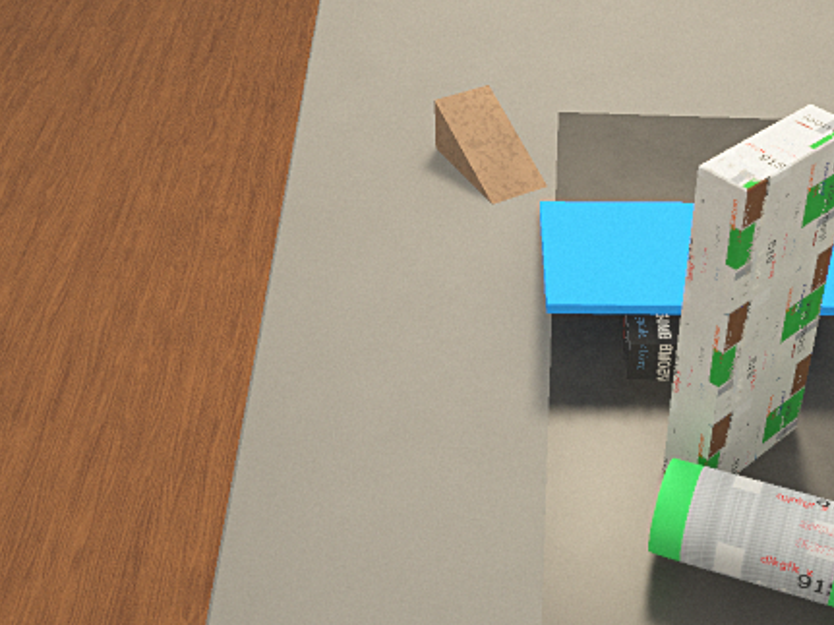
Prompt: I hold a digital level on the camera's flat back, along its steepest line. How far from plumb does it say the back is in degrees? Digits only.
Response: 39

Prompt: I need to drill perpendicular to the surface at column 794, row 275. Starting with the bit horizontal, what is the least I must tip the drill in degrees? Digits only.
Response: 0

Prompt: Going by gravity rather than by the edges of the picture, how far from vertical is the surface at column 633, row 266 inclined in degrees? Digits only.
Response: 76

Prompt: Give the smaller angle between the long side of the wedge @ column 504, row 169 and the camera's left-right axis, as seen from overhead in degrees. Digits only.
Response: 63

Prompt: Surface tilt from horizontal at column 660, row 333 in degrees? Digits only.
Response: 1

